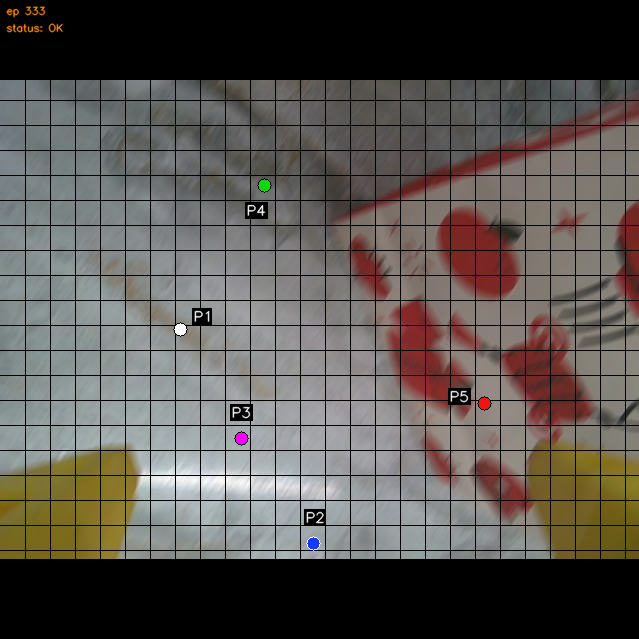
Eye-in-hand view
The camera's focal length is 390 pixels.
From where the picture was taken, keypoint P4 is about 226 millimetres away.
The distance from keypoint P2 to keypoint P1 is 165 millimetres.
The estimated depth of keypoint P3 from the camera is 231 millimetres.
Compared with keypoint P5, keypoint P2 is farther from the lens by 62 millimetres.
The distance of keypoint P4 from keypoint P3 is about 149 millimetres.
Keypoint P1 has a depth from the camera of 212 millimetres.
